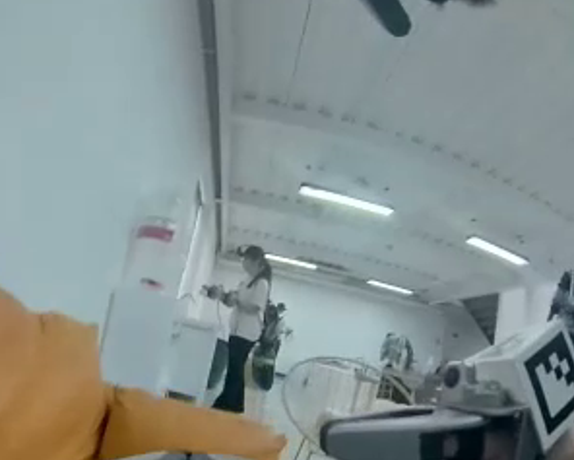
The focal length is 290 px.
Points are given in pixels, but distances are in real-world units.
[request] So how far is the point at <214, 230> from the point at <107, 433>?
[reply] About 4.79 metres
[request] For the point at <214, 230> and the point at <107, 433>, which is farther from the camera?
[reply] The point at <214, 230>
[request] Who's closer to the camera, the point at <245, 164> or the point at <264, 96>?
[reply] The point at <264, 96>
